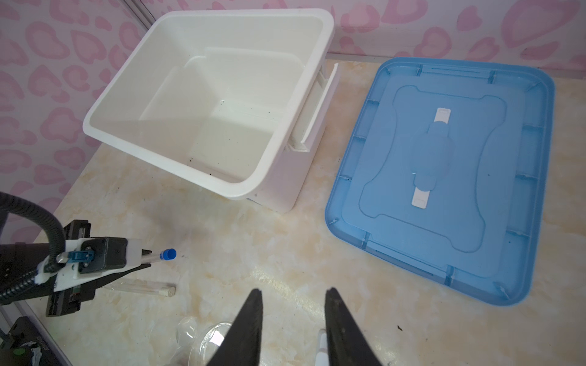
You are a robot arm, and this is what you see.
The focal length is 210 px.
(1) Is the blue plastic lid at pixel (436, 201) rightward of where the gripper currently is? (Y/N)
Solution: Y.
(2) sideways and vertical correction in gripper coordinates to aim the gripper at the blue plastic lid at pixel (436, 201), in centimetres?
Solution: 20.9 centimetres right, 6.4 centimetres down.
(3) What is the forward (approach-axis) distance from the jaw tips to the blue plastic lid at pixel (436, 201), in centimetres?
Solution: Approximately 18.5 centimetres.
